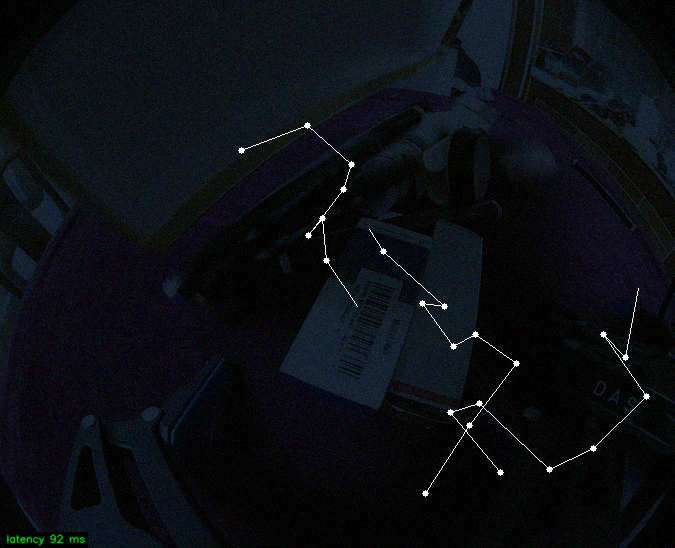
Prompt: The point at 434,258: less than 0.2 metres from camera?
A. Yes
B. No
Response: A

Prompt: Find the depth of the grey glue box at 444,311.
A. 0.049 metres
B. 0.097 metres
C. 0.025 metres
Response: B

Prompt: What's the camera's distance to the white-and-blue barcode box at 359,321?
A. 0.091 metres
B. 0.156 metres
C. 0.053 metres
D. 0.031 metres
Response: A

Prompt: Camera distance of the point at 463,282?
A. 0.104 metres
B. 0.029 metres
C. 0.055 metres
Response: A

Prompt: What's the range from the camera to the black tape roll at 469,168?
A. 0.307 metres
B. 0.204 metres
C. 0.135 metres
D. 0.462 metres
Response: C

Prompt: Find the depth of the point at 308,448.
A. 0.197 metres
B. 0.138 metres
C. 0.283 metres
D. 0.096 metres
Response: D

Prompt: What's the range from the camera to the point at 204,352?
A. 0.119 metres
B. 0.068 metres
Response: A

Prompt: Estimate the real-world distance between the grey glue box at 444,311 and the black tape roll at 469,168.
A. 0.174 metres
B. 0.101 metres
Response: B

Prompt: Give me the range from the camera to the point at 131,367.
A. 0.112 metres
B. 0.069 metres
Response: A

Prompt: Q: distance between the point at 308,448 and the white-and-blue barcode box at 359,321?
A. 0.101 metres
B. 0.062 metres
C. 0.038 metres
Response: B

